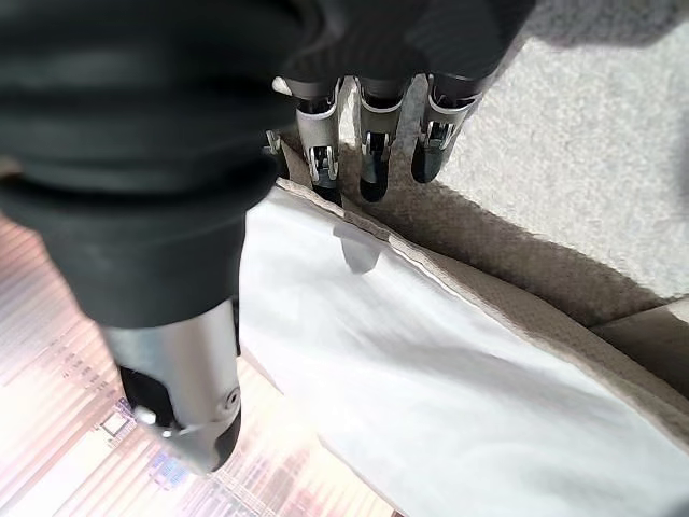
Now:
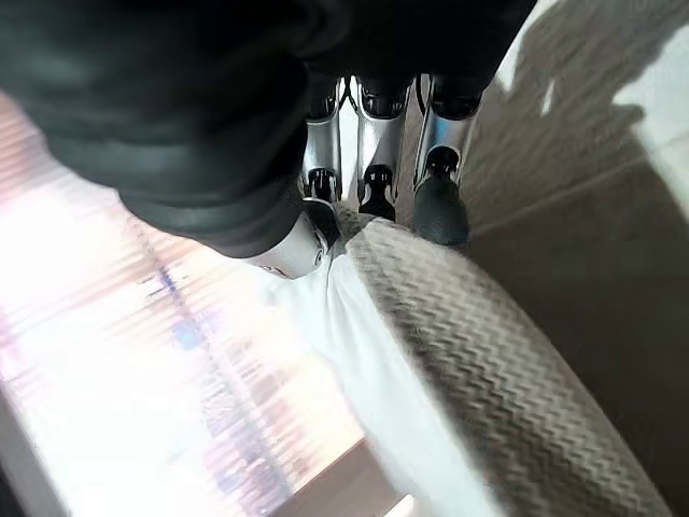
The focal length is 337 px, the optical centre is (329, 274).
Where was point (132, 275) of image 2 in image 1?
[87, 421]
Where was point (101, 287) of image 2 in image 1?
[57, 449]
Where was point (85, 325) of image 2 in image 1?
[53, 501]
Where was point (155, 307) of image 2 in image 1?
[124, 448]
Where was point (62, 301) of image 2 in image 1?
[19, 482]
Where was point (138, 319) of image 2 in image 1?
[110, 469]
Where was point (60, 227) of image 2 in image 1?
out of view
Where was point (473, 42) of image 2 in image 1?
on the gripper
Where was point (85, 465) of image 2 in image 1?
out of view
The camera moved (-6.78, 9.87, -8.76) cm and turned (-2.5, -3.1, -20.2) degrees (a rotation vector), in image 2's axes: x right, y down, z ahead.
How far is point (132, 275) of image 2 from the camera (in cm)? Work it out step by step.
In image 1: (87, 421)
Lens distortion: small
With the camera's turn undone = (87, 421) rotated by (2.5, 3.1, 20.2) degrees = (85, 315)
Parallax in x = 85 - 132 = -47 px
Pixels from centre = 85 - 329 = -244 px
Depth = (focal length * move right - pixels from centre * move ahead) / parallax = (337 * (-6.78) - (-244) * (-8.76)) / (-47) = (-2284.86 - 2137.44) / (-47) = -4422.3 / (-47) = 94.1 cm
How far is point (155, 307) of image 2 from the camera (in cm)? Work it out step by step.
In image 1: (124, 448)
Lens distortion: small
With the camera's turn undone = (124, 448) rotated by (2.5, 3.1, 20.2) degrees = (109, 351)
Parallax in x = 109 - 155 = -46 px
Pixels from centre = 109 - 329 = -220 px
Depth = (focal length * move right - pixels from centre * move ahead) / parallax = (337 * (-6.78) - (-220) * (-8.76)) / (-46) = (-2284.86 - 1927.2) / (-46) = -4212.06 / (-46) = 91.6 cm
